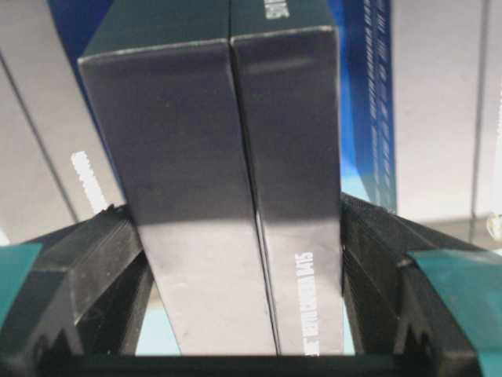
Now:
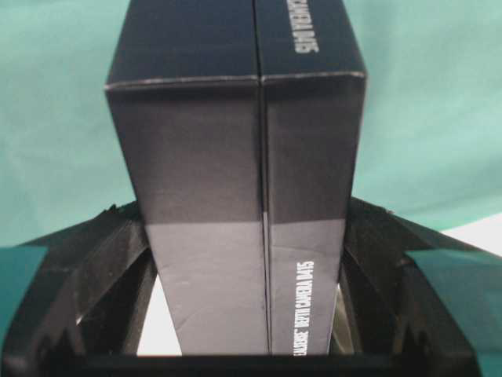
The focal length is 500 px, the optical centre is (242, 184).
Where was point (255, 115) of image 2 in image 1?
moved
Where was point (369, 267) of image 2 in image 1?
on the gripper
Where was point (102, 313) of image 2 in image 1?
on the gripper
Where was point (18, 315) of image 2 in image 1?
on the gripper
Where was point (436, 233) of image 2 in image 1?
on the gripper
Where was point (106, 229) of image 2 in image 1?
on the gripper
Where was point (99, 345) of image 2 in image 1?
on the gripper
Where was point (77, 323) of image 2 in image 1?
on the gripper
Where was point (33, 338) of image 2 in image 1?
on the gripper
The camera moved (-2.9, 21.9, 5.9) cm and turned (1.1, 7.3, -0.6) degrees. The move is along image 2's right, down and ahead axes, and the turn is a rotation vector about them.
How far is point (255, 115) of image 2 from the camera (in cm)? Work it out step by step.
Match in image 1: it moved, so can't triangulate
Estimated depth ≈ 10.5 cm
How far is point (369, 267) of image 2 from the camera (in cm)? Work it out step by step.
Match in image 1: it moves with the camera, so can't triangulate
Estimated depth ≈ 12.2 cm
